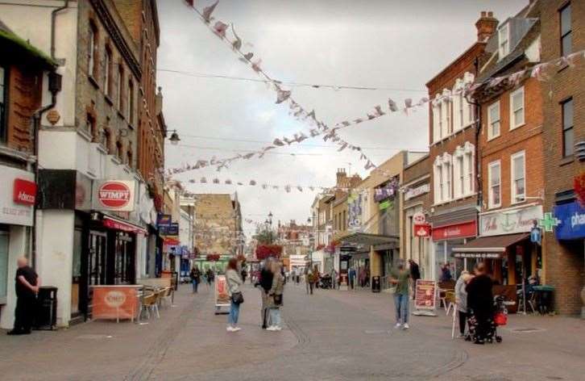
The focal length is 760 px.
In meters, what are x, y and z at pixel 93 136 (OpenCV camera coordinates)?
(-5.48, -1.50, 21.05)

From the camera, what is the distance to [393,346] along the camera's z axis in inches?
578

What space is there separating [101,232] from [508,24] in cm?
1667

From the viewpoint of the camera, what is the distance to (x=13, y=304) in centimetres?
1758

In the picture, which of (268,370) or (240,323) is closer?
(268,370)

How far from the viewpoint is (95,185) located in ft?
64.8

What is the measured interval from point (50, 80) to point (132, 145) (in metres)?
10.6

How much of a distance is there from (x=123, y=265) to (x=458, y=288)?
15037 millimetres

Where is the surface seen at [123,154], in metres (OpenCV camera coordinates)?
(-5.94, -1.26, 26.81)

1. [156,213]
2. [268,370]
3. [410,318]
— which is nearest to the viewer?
[268,370]

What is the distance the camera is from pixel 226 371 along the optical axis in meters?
11.4

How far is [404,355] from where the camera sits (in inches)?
523

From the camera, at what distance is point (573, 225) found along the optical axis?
22.4m

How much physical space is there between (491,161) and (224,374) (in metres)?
20.8

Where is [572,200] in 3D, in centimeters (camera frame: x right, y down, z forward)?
(837, 30, 2278)

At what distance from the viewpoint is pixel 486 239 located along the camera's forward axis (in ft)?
95.3

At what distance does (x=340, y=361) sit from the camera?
12.4 metres

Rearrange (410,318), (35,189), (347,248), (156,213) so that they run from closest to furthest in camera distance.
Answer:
(35,189)
(410,318)
(156,213)
(347,248)

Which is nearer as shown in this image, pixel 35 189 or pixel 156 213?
pixel 35 189

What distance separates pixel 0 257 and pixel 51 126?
3.29m

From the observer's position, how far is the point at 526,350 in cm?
1426

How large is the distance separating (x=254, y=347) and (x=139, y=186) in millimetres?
16938

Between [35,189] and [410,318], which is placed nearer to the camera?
[35,189]
